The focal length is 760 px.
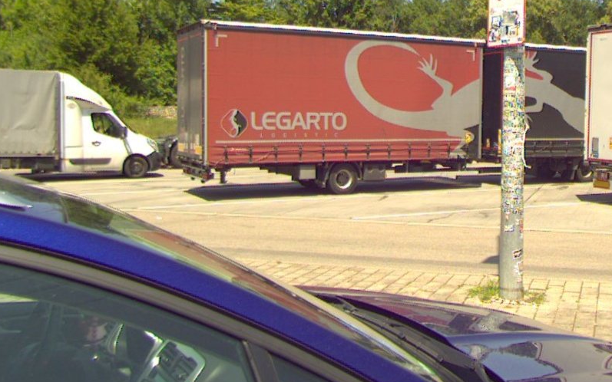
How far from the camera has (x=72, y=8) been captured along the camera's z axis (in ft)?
126

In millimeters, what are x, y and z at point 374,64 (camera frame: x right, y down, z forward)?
(1776, -3141, 19317)

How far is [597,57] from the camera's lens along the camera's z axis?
54.2 ft

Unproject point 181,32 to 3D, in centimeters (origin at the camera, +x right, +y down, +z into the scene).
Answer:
(-297, -373, 1894)

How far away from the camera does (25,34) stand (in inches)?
1624

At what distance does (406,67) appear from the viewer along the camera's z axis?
1964cm

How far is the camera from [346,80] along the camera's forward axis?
19.0 meters

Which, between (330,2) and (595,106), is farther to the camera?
(330,2)

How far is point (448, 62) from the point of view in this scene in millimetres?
20127

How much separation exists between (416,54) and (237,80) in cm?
491

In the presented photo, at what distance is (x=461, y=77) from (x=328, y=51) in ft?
13.1

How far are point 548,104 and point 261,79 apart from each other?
883cm

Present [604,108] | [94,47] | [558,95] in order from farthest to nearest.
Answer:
[94,47] > [558,95] > [604,108]

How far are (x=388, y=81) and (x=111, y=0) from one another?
26.1 m

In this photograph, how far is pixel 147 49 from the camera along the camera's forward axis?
138ft

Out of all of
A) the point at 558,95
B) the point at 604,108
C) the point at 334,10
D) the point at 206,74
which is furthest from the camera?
the point at 334,10

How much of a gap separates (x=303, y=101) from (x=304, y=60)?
0.97 meters

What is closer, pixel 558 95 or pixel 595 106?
pixel 595 106

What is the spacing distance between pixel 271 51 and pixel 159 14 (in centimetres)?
2588

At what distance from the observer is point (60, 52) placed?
38.4 m

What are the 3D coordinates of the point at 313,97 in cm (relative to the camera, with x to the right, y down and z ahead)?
(22, -223, 1871)

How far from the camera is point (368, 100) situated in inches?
761

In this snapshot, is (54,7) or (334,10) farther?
(334,10)
